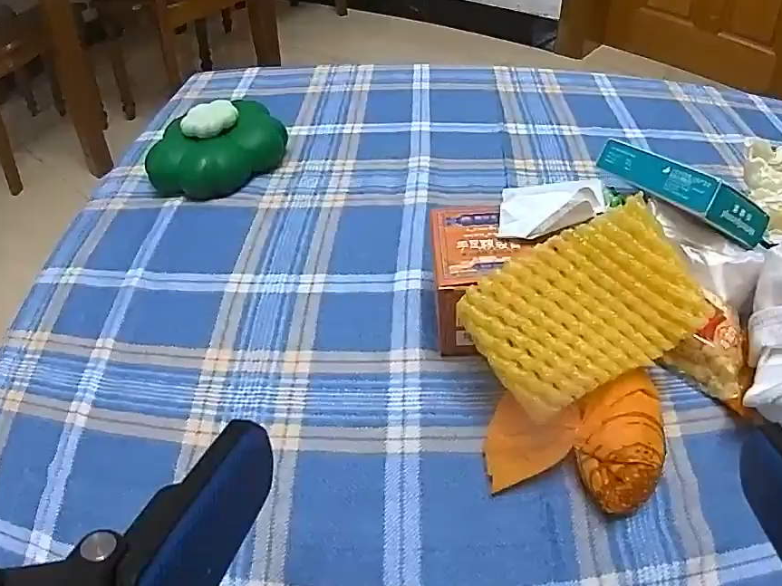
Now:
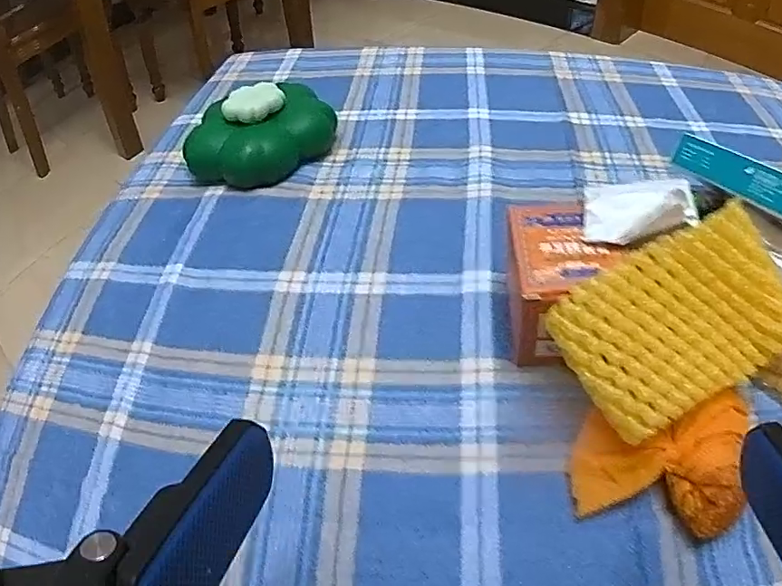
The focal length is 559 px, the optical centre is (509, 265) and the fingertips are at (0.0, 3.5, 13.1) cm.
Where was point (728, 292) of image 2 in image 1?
[631, 280]
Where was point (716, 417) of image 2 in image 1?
[623, 398]
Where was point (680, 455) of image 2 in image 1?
[588, 434]
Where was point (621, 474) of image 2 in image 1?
[532, 452]
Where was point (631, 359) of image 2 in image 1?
[534, 343]
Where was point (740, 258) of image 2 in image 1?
[641, 249]
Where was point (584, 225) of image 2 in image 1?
[499, 223]
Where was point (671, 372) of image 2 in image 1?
[574, 355]
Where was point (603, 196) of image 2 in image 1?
[518, 196]
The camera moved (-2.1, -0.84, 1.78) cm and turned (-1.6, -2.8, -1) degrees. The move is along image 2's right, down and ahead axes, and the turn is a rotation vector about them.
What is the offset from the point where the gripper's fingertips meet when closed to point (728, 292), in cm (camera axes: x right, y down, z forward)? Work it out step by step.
Match in image 1: (631, 280)
Lens distortion: too large to triangulate
Depth ≈ 18.2 cm
Right of the camera ≈ 7.5 cm
Down from the camera ≈ 0.9 cm
Offset = (right, down, depth) − fingertips = (7.5, 0.9, 18.2) − (0.0, 3.5, 13.1) = (7.5, -2.6, 5.1) cm
Between the fingers? no
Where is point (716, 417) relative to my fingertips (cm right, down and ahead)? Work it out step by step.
Match in image 1: (623, 398)
Lens distortion: too large to triangulate
Depth ≈ 17.8 cm
Right of the camera ≈ 7.1 cm
Down from the camera ≈ 5.2 cm
Offset = (right, down, depth) − fingertips = (7.1, 5.2, 17.8) − (0.0, 3.5, 13.1) = (7.1, 1.7, 4.7) cm
Between the fingers? no
